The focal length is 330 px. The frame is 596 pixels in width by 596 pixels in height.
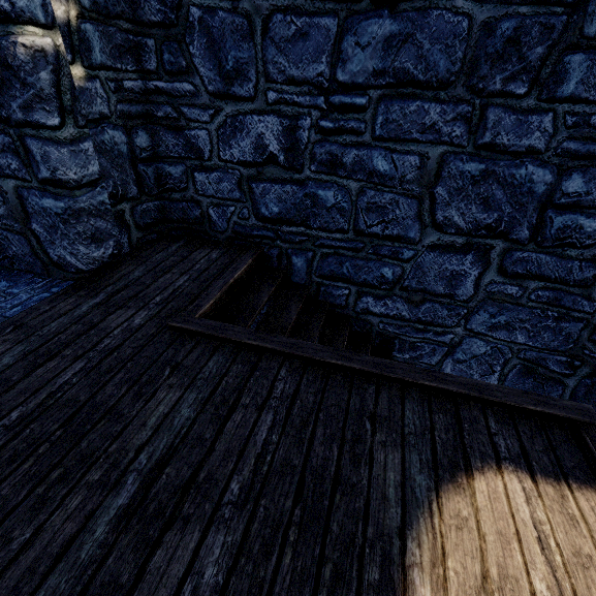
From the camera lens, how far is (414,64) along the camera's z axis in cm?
316

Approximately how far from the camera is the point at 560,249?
11.8ft

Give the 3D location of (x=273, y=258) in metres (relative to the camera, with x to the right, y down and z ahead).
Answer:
(-0.35, -0.54, 4.55)

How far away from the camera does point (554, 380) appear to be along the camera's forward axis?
4358 millimetres

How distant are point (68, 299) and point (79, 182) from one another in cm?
111

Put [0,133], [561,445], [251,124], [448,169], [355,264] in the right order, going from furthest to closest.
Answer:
[355,264] > [251,124] > [448,169] > [0,133] > [561,445]

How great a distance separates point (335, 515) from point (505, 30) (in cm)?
394

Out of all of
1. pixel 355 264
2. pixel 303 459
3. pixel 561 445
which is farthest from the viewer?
pixel 355 264

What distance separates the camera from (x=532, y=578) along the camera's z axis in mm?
1521

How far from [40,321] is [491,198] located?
4.52 meters

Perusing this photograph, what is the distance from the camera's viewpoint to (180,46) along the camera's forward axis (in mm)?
3586

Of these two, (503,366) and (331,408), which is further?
(503,366)

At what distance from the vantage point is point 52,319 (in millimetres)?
2895

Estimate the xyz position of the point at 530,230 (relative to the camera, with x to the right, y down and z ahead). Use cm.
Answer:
(247, -71, 359)

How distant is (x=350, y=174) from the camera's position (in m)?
3.77

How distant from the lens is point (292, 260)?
4.49 m

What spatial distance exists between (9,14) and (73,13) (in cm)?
82

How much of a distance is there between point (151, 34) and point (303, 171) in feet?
6.94

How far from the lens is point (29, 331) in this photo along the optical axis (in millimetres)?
2739

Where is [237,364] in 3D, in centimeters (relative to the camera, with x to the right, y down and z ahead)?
(-48, 52, 258)

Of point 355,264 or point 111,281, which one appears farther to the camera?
point 355,264

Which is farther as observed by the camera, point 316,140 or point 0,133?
point 316,140

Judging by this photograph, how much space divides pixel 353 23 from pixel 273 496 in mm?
3914
